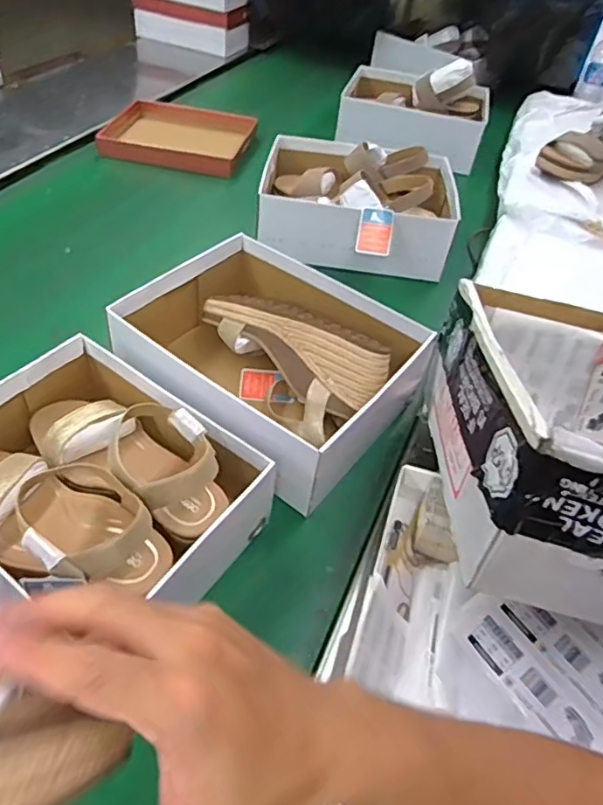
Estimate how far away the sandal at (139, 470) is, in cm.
55.0
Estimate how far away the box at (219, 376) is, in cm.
69.1
